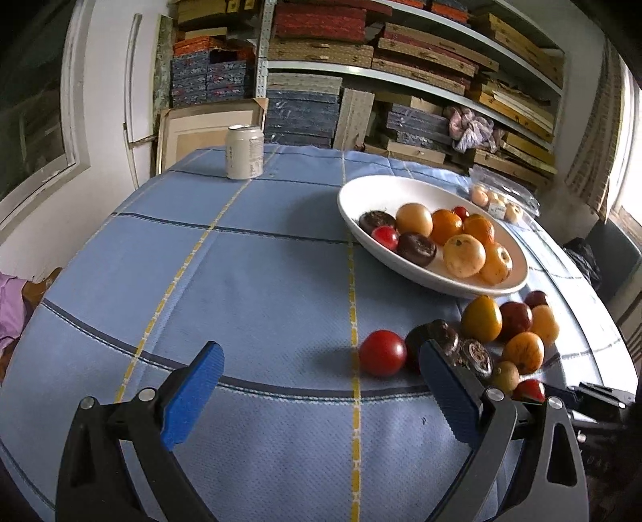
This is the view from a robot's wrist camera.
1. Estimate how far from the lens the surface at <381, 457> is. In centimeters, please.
Relative to the camera, the surface at <381, 457> sits at a depth of 11.3 cm.
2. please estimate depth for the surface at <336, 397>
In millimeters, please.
The distance between the lens and the surface at <336, 397> is 142 mm.
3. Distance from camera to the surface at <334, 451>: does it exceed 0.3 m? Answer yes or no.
No
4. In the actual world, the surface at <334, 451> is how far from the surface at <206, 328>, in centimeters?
The distance separating the surface at <334, 451> and the surface at <206, 328> is roughly 12.3 cm.
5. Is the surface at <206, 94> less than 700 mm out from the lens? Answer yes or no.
No
